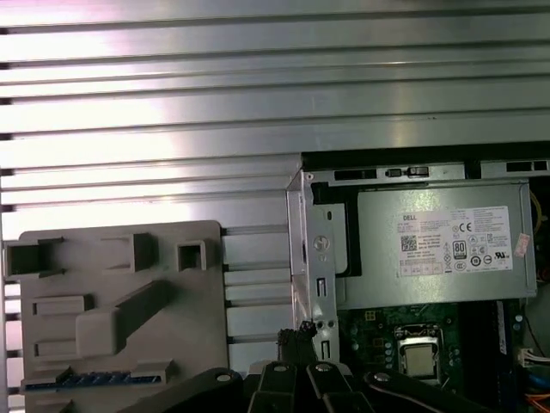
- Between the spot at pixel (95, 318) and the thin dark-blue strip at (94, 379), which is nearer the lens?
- The spot at pixel (95, 318)
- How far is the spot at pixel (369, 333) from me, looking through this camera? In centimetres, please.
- 36.1 centimetres
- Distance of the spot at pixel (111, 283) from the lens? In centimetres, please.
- 36.6 centimetres
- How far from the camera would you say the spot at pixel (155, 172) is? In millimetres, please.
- 379 millimetres
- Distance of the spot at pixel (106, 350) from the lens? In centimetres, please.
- 22.8 centimetres
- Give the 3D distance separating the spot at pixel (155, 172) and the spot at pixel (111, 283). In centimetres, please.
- 12.9 centimetres
